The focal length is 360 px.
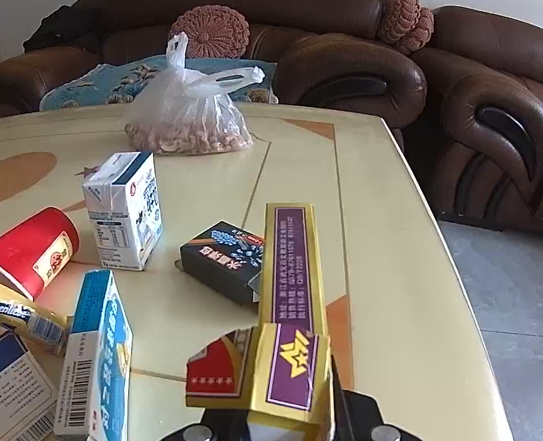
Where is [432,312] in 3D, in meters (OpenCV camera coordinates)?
(0.134, 0.074, 0.273)

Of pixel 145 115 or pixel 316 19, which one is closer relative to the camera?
pixel 145 115

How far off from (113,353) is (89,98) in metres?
1.292

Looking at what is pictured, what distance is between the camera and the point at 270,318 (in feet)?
0.354

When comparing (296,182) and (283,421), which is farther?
(296,182)

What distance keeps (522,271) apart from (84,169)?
1341 millimetres

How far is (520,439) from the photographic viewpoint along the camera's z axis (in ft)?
1.819

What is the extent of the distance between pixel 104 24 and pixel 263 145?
1.656 metres

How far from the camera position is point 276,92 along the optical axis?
1162 mm

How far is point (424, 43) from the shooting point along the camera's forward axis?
4.930ft

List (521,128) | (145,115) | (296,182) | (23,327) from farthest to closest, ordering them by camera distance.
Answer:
(521,128) → (145,115) → (296,182) → (23,327)

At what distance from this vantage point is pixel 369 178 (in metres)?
0.479

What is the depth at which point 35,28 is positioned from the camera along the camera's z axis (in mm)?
1869

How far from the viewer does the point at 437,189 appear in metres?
1.235

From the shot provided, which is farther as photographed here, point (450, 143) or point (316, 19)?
point (316, 19)

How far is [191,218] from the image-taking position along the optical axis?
0.374 meters

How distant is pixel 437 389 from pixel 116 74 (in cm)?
147.8

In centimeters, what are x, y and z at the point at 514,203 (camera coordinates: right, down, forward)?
(94.0, -9.9, 119.0)

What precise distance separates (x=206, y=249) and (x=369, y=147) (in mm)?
396

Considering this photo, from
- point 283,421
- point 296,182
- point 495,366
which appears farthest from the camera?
point 495,366

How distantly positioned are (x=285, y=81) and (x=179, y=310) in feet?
3.358

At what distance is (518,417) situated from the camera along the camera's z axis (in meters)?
0.605

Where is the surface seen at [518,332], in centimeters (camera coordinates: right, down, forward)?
(71.5, 29.8, 83.5)
